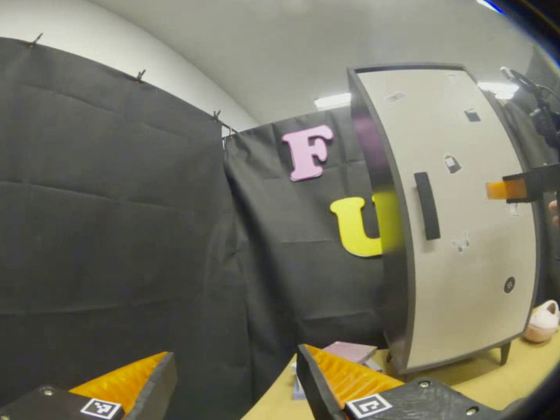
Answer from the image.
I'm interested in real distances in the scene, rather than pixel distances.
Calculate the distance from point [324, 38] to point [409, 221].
It comes to 2.304 m.
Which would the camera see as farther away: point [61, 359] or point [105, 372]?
Point [105, 372].
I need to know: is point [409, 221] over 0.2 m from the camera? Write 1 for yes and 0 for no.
1
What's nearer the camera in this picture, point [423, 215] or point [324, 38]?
Point [423, 215], it seems.
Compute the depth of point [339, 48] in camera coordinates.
That's 1.960 m.
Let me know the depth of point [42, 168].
That's 0.448 m.
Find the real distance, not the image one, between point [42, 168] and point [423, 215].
That's roughly 0.934 m.
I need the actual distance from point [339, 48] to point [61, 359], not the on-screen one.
Roughly 3.027 m in a straight line.
